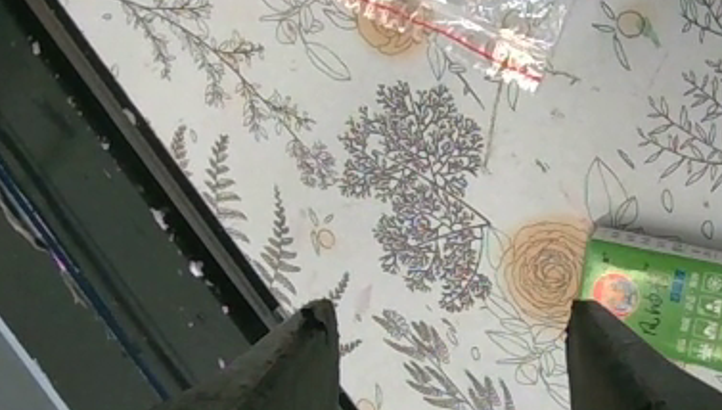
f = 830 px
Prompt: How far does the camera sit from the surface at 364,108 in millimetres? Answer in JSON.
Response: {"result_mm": 299}

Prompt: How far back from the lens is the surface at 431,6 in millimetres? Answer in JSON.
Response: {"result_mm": 273}

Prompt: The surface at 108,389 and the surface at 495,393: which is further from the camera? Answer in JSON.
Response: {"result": "surface at 108,389"}

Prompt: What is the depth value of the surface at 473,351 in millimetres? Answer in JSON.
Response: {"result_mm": 307}

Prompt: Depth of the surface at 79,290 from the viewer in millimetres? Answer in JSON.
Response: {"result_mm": 391}

